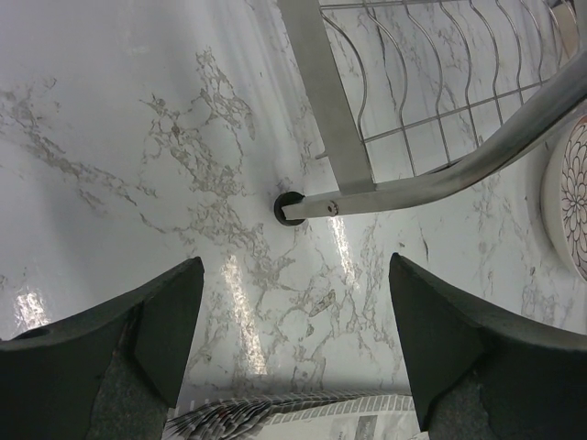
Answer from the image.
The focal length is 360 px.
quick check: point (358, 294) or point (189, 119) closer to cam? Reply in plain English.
Of point (358, 294) and point (189, 119), the camera is closer to point (189, 119).
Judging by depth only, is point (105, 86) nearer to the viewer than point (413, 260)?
Yes
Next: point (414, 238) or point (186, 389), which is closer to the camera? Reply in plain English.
Looking at point (414, 238) and point (186, 389), what sits nearer the lens is point (186, 389).
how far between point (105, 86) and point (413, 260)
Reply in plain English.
In the real scene, point (105, 86) and point (413, 260) are separated by 25.7cm, point to point.
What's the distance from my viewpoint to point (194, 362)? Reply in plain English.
The photo places point (194, 362) at a depth of 21.5cm.
